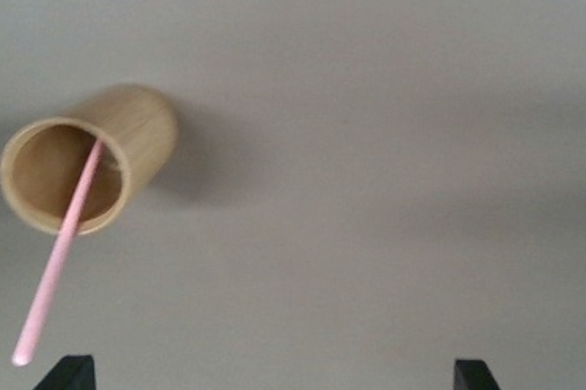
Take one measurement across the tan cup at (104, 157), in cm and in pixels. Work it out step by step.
Actual span: about 14.0 cm
Edges: (7, 202), (176, 125)
Span in the image = sqrt((176 - 7)^2 + (202 - 125)^2) = 186 px
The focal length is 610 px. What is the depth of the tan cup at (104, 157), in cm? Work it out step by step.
Depth = focal length * actual span / span in the image = 610 * 14.0 / 186 = 45.9 cm
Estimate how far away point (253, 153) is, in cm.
50.6
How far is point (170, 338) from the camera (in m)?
0.56
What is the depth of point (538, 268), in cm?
53.0
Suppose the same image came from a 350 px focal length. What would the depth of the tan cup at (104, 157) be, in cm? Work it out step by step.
Depth = focal length * actual span / span in the image = 350 * 14.0 / 186 = 26.3 cm
